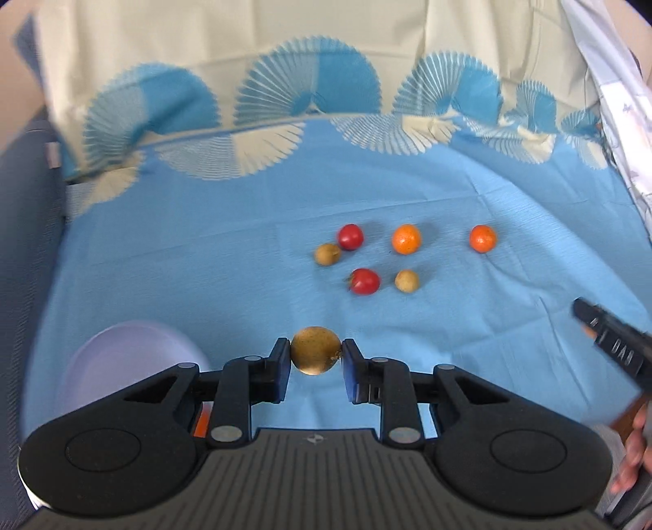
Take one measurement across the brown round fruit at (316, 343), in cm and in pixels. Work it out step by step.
True span ≈ 2.3 cm
Edge pixels: (316, 326), (316, 375)
Span in the image = 375 − 326 = 49 px
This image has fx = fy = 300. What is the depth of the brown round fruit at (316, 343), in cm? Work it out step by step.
Distance = focal length × true span ÷ span in the image = 300 × 2.3 ÷ 49 = 14.1 cm
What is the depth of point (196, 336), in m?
0.30
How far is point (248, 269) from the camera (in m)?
0.35
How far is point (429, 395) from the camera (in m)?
0.09
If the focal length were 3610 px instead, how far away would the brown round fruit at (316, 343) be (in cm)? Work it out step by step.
Distance = focal length × true span ÷ span in the image = 3610 × 2.3 ÷ 49 = 169.4 cm
